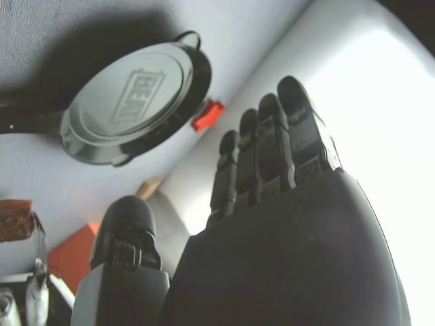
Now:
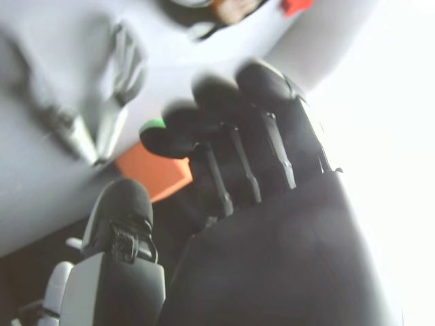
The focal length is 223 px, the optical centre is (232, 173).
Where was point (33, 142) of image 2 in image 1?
out of view
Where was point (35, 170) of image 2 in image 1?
out of view
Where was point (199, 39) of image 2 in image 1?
[118, 165]
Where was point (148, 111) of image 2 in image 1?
[77, 213]
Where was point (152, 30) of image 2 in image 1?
[77, 164]
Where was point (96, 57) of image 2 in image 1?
[24, 191]
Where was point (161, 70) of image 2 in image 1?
[88, 184]
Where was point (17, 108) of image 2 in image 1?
out of view
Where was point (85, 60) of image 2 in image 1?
[13, 195]
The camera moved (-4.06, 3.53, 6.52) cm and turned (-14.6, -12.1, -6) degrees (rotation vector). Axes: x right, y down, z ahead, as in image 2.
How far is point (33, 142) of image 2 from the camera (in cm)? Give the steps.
Same point in image 1: out of view, so can't triangulate
Depth ≈ 23.7 cm
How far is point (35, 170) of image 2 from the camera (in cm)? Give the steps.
Same point in image 1: out of view, so can't triangulate
Depth ≈ 29.1 cm
